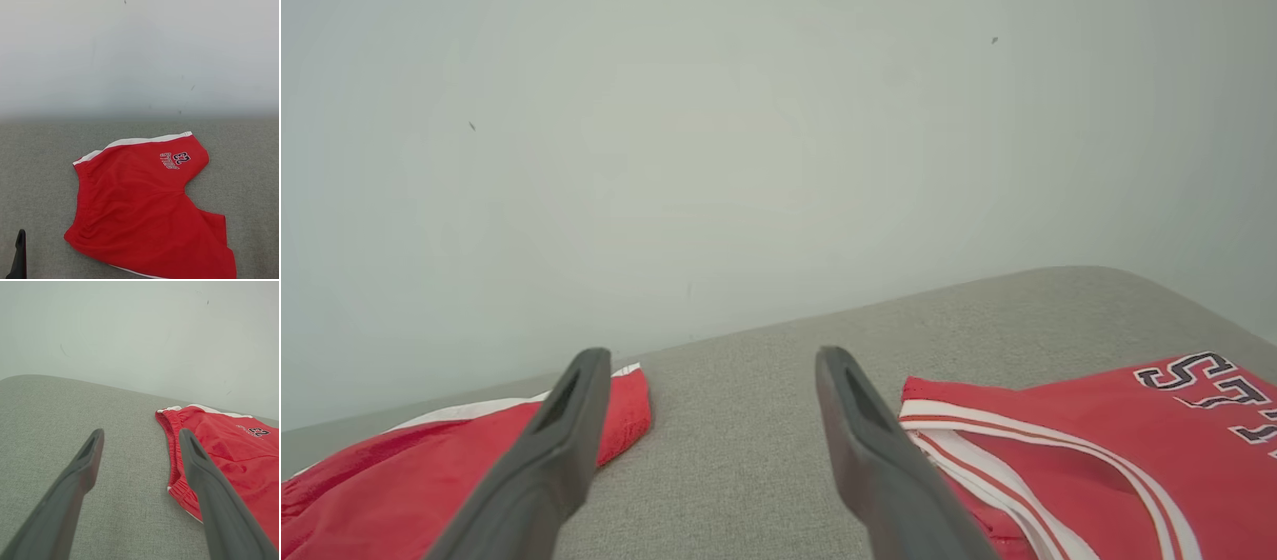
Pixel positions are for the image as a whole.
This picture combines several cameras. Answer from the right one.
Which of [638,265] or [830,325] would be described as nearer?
[830,325]

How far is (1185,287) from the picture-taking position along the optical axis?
2.304ft

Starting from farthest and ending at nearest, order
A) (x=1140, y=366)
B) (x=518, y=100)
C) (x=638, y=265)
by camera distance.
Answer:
(x=638, y=265) → (x=518, y=100) → (x=1140, y=366)

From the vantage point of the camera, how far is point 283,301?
0.590 meters

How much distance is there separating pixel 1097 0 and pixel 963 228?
26.1 centimetres

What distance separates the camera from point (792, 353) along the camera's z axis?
0.435 m

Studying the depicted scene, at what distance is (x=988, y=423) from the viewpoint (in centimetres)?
28.5

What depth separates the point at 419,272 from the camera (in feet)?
1.948

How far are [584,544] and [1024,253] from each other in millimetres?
587

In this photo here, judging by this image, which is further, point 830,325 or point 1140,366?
point 830,325

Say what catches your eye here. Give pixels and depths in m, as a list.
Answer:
- red jersey (1162,487): 0.239 m
- shorts (369,518): 0.291 m

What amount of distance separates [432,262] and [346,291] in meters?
0.126

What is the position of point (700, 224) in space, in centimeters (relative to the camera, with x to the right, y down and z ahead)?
(-9.4, -6.4, 60.7)

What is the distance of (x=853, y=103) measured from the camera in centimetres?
57.5

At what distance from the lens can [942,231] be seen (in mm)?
641

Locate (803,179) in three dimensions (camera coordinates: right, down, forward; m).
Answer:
(0.027, -0.113, 0.601)

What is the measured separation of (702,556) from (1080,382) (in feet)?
0.805

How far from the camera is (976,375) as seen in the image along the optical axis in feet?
1.212
